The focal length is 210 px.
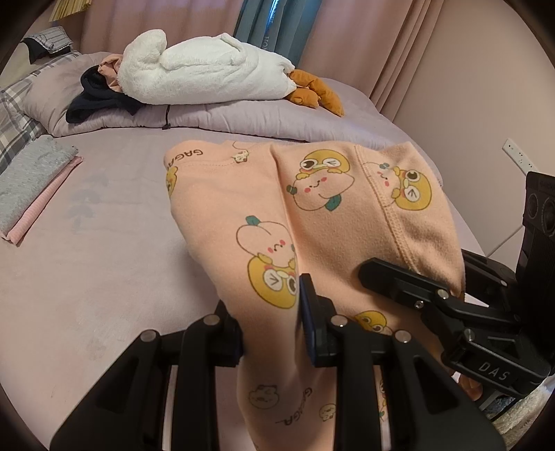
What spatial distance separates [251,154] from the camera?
13.5cm

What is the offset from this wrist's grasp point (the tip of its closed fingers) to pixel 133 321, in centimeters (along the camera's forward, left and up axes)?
(5.7, 16.7, -7.3)

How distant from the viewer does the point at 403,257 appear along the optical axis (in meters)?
0.096

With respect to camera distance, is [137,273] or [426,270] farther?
[137,273]

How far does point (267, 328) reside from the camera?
0.262 feet

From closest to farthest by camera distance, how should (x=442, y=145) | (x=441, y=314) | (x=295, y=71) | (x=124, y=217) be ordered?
(x=441, y=314)
(x=124, y=217)
(x=295, y=71)
(x=442, y=145)

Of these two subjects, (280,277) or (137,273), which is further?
(137,273)

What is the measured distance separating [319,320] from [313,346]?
0.012m

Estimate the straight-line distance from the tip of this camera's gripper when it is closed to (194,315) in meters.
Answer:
0.147

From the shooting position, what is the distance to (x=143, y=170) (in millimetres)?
340

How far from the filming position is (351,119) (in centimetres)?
69.9

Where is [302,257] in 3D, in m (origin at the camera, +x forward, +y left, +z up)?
(0.120, -0.014, -0.017)

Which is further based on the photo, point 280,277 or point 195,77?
point 195,77

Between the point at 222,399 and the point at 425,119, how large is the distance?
1.638 m

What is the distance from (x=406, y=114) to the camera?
117.8 cm

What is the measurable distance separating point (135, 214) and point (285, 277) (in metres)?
0.293

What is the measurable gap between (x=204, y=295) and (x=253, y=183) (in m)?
0.174

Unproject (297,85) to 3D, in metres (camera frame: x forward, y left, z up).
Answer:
(0.612, -0.064, 0.488)

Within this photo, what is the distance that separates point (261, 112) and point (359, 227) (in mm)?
492

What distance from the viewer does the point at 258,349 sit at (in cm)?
7.8

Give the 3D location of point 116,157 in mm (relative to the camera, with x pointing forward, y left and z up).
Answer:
(342, 350, 152)

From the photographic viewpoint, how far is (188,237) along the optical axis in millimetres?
94

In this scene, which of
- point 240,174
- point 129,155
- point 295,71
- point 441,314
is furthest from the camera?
point 295,71

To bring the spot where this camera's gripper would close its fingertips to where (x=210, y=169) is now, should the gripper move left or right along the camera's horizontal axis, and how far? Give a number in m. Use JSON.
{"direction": "left", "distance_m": 0.039}

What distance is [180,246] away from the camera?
26.9 centimetres

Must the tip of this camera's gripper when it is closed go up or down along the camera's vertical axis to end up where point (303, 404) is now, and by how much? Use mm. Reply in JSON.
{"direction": "down", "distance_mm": 64}

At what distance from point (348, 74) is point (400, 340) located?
1428 millimetres
